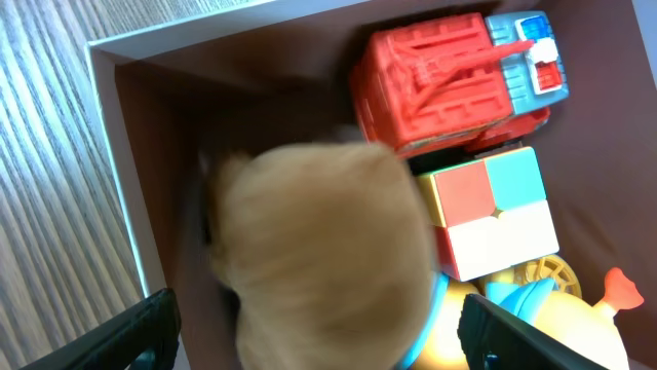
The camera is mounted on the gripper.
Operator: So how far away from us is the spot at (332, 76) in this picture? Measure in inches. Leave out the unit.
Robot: 7
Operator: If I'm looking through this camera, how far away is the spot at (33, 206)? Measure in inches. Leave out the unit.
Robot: 7
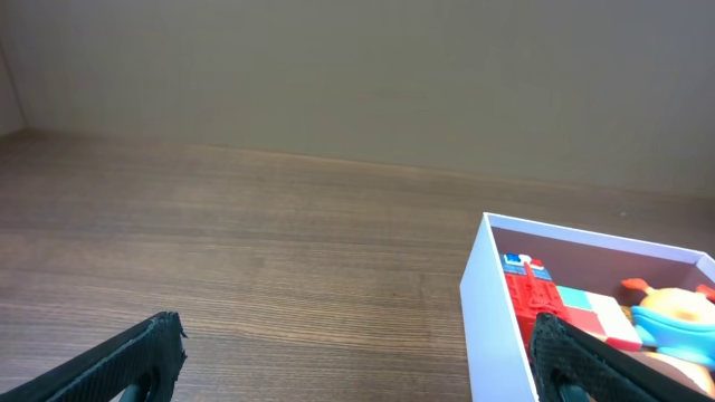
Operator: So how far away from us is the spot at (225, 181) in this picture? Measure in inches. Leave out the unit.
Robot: 20
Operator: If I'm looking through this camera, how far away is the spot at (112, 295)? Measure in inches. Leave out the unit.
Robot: 12
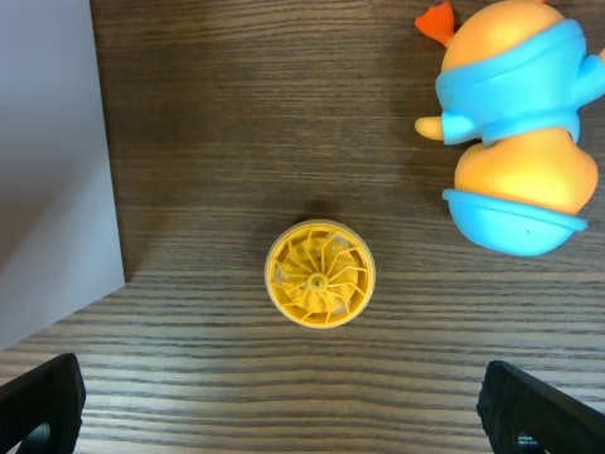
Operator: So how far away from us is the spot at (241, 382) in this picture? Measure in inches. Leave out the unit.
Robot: 9
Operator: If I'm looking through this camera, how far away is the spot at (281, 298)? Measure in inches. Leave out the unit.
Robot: 8
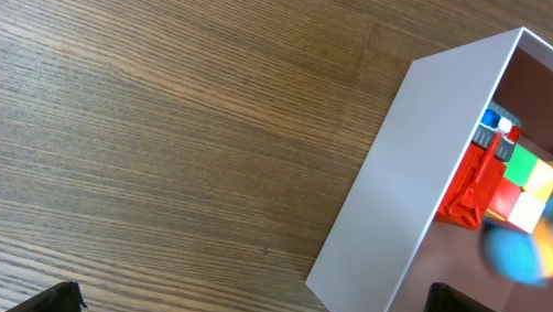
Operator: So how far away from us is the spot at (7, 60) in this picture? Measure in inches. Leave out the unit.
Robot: 8
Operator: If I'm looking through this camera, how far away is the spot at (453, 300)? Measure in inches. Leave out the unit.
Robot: 3
